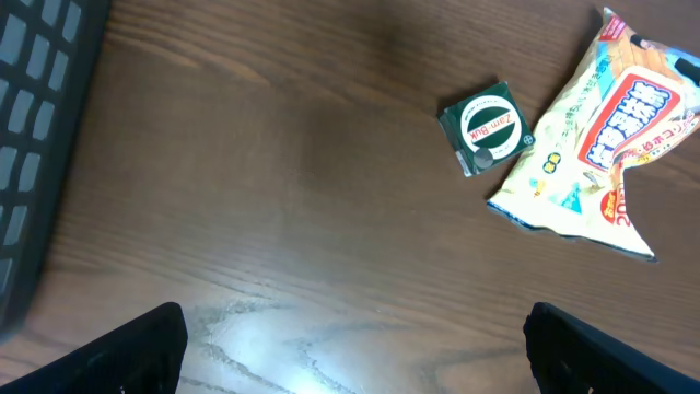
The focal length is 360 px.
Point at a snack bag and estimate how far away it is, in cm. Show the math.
Pixel: (620, 116)
Endpoints: (569, 235), (672, 48)
Size in the image = sqrt((672 - 569)^2 + (235 - 48)^2) = 213 px
True size ≈ 17.2 cm
Distance = focal length * true size / size in the image = 360 * 17.2 / 213 = 29.1 cm
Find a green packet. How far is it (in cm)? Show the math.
Pixel: (482, 122)
Endpoints: (452, 146), (518, 113)
Size in the image = sqrt((518 - 452)^2 + (146 - 113)^2) = 74 px
True size ≈ 6.6 cm
Distance = focal length * true size / size in the image = 360 * 6.6 / 74 = 32.1 cm
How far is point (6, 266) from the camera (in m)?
0.24
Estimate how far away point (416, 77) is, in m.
0.33
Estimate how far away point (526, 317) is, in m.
0.32
